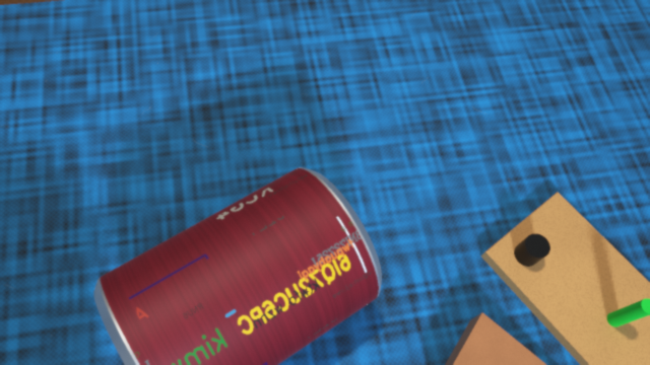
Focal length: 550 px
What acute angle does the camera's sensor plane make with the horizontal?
26°

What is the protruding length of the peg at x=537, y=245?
15 millimetres

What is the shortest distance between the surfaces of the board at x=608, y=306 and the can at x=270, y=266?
73 millimetres

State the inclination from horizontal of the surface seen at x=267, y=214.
22°

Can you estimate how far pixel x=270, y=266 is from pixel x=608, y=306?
192 millimetres

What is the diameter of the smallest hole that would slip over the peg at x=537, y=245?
14 millimetres

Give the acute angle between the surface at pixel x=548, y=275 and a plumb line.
90°

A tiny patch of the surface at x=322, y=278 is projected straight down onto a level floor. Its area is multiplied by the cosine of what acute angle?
35°

